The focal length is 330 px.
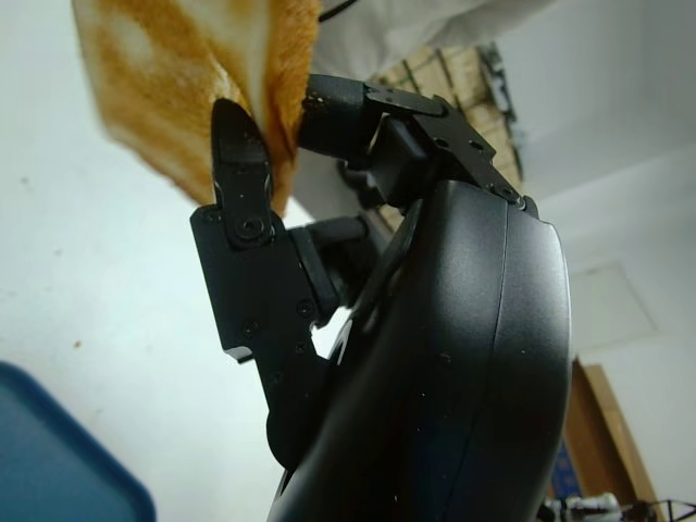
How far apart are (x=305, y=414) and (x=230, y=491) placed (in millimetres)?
287

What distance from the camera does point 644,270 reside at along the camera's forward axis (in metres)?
2.915

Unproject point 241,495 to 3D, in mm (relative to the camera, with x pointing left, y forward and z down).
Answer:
(86, 289, 212)

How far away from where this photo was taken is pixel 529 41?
244.8 cm

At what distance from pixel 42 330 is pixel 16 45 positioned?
0.227 metres

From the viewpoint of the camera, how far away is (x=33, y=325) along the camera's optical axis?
203 mm

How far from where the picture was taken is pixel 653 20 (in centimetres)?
219.1

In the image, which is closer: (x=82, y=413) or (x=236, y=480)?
(x=82, y=413)

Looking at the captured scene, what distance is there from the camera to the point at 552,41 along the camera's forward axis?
2.422 metres

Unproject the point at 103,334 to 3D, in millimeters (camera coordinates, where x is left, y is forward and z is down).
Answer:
(172, 238, 57)

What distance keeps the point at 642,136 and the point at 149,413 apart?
3794 millimetres

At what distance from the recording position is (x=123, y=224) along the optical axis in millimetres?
281

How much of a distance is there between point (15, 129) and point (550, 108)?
340.8 cm

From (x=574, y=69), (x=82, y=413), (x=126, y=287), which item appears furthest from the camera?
(x=574, y=69)

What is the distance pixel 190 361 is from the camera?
0.291 m

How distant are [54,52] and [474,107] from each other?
2865mm

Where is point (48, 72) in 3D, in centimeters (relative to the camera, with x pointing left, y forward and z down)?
(24.2, 26.5, -15.3)

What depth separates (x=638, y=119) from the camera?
103.54 inches

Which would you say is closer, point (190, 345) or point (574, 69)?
point (190, 345)

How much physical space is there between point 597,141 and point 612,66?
59.8 centimetres

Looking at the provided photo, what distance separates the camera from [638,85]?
2489 mm

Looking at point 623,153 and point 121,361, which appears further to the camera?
point 623,153

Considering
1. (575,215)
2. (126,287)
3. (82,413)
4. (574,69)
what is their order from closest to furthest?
(82,413) → (126,287) → (574,69) → (575,215)
